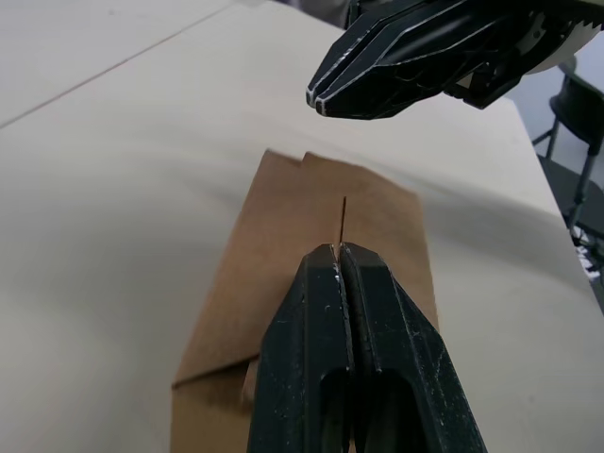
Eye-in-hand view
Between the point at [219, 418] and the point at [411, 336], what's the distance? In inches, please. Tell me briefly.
The distance of the point at [219, 418] from the point at [411, 336] is about 1.9in.
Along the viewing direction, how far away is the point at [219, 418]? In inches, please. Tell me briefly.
The estimated depth of the point at [219, 418] from the camera is 3.2in.
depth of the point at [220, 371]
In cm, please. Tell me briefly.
The estimated depth of the point at [220, 371] from the camera is 8.2cm.
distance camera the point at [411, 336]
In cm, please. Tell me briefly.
The range from the camera to the point at [411, 336] is 6.2cm.
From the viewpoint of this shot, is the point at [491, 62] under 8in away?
yes
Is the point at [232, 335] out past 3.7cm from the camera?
yes
